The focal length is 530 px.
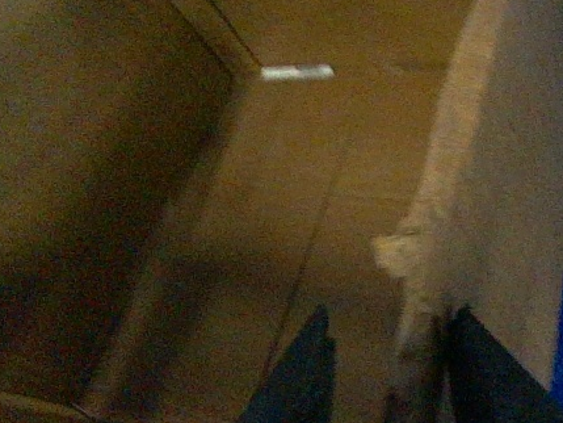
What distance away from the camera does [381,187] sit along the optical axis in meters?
0.331

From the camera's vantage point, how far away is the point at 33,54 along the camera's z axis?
11.90 inches

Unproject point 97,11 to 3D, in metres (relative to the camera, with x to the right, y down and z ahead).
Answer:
(-0.111, -0.123, 0.333)

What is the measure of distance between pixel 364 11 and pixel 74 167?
0.199 m

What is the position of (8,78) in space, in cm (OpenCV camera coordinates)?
(-14.2, -7.0, 29.2)

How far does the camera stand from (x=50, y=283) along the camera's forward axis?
1.082 ft

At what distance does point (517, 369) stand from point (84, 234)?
1.022 ft

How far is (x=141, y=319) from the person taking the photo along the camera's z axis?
1.201 ft

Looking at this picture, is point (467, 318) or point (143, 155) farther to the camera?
point (143, 155)

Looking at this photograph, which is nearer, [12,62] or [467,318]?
[467,318]

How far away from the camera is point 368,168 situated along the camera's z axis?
0.341 metres

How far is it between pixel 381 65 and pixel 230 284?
18.2 cm

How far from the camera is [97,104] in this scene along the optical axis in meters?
0.343

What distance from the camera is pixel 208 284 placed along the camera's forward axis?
357 millimetres

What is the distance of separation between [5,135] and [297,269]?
0.175 meters

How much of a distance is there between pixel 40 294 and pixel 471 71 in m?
0.298

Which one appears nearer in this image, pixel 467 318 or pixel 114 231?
pixel 467 318

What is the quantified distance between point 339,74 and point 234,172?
10.8 centimetres

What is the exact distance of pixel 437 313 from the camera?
0.086 m

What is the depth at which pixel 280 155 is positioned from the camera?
0.382m

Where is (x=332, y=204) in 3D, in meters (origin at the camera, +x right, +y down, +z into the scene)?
(0.034, -0.005, 0.341)
